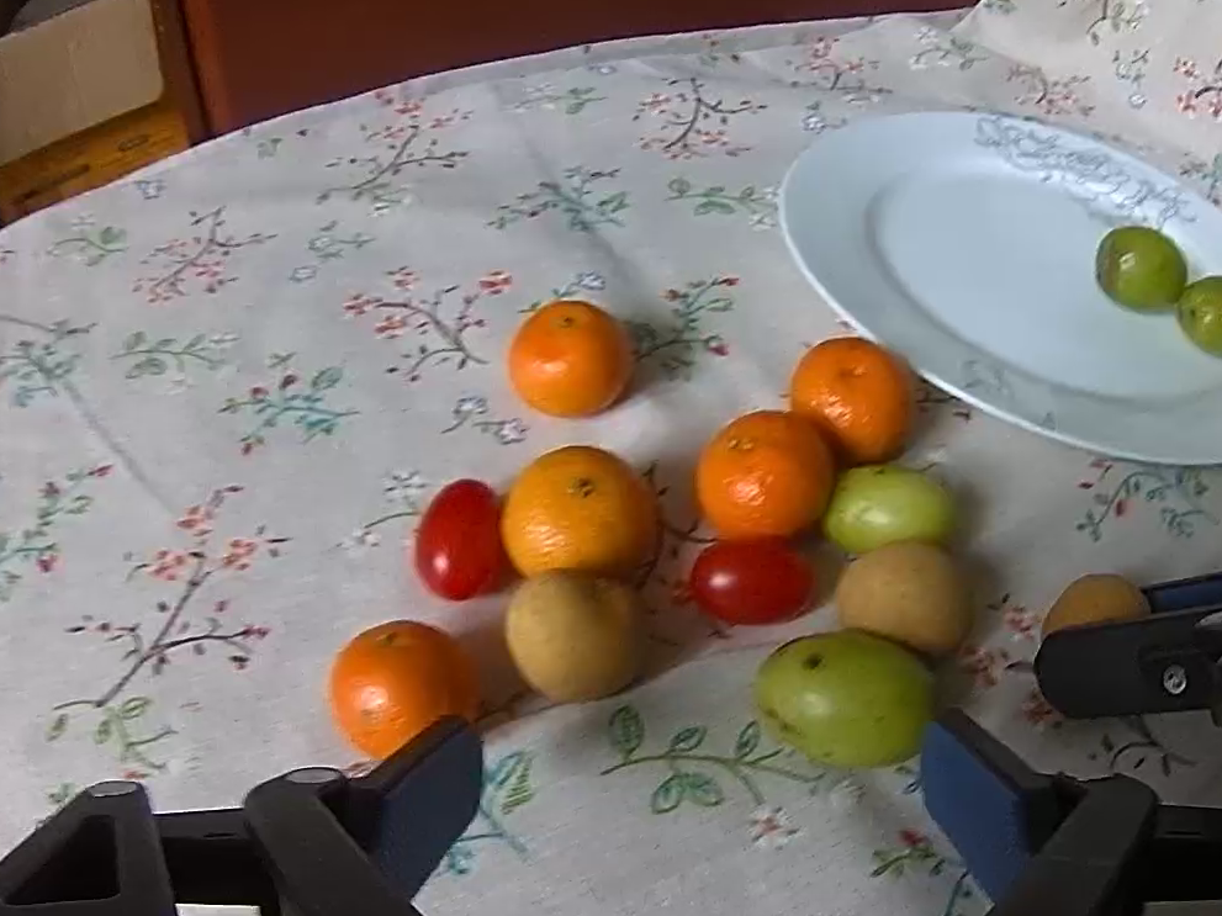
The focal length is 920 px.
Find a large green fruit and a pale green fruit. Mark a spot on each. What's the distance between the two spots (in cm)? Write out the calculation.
Large green fruit: at (846, 695), depth ~ 17.1 cm
Pale green fruit: at (887, 506), depth ~ 20.9 cm
Difference across the image ~ 3.9 cm
Depth difference = 20.9 - 17.1 = 3.8 cm
Total distance = sqrt(difference across the image**2 + depth difference**2) = sqrt(3.9**2 + 3.8**2) = 5.4 cm
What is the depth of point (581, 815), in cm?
17.5
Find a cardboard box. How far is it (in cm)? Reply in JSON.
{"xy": [65, 74], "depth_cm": 35.8}
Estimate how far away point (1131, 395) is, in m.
0.26
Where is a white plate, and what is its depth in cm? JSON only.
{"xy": [830, 248], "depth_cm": 28.4}
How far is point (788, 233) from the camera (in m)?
0.28
